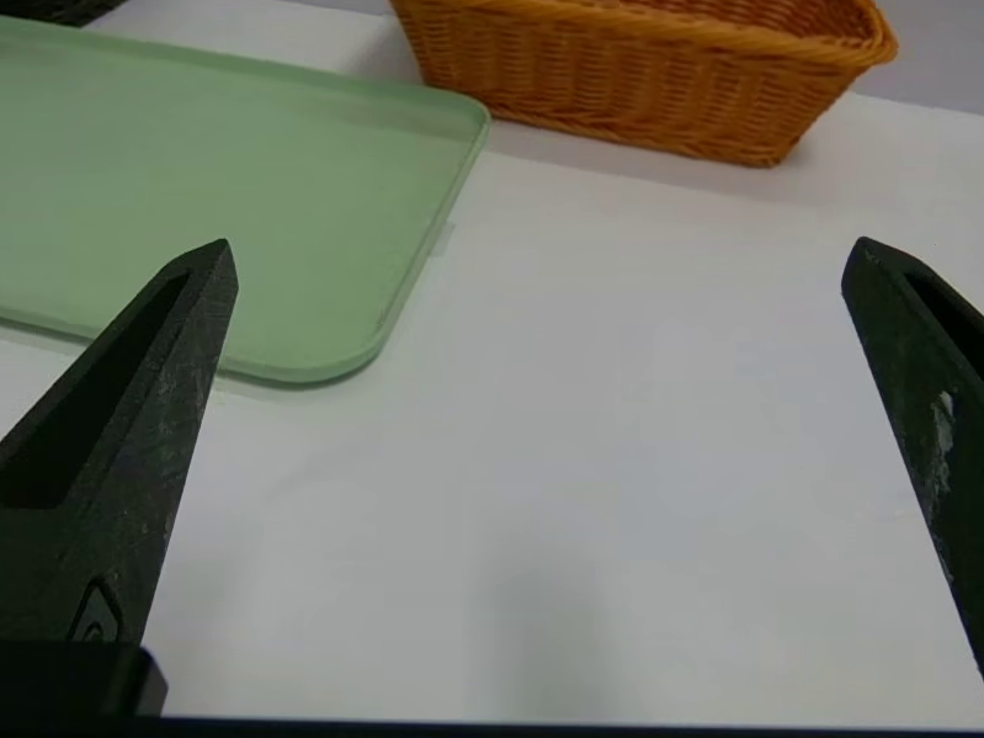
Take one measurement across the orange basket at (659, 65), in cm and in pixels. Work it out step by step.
Real size ~ 25.2 cm
Opposite edges: (392, 6), (858, 73)
Apparent size = sqrt((858 - 392)**2 + (73 - 6)**2) = 471 px
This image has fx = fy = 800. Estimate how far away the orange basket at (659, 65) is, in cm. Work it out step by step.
Distance = focal length * real size / apparent size = 800 * 25.2 / 471 = 42.8 cm
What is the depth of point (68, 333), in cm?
30.5
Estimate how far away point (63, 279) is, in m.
0.330
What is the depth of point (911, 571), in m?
0.253
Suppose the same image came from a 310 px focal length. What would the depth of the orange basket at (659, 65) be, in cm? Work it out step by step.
Distance = focal length * real size / apparent size = 310 * 25.2 / 471 = 16.6 cm
